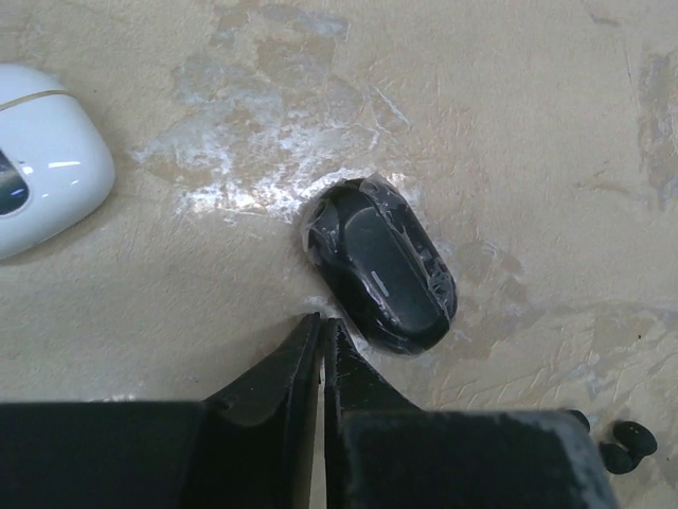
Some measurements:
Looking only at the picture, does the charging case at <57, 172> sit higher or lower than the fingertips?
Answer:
Higher
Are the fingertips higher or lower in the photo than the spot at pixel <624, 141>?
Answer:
Lower
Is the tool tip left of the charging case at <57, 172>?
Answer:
Nope
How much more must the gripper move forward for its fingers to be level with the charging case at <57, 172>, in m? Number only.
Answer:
0.01
